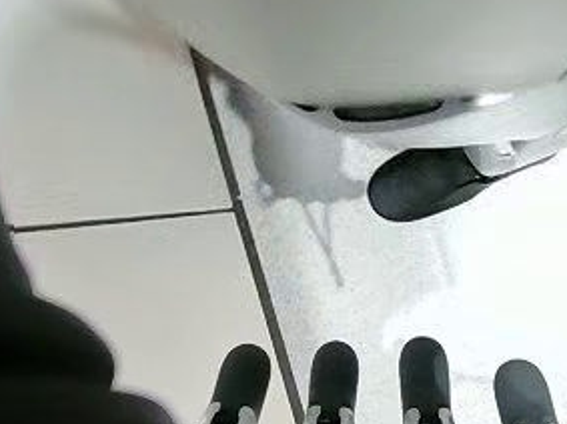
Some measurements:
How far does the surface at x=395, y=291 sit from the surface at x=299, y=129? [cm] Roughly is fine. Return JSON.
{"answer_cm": 18}

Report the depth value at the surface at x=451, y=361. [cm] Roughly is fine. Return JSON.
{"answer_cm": 58}

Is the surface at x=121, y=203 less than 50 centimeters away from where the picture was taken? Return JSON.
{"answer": true}

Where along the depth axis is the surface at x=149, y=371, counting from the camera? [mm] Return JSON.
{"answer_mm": 353}

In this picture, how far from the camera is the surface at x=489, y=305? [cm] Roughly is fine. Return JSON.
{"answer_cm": 58}

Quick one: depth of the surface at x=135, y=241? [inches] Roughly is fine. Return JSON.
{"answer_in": 15}

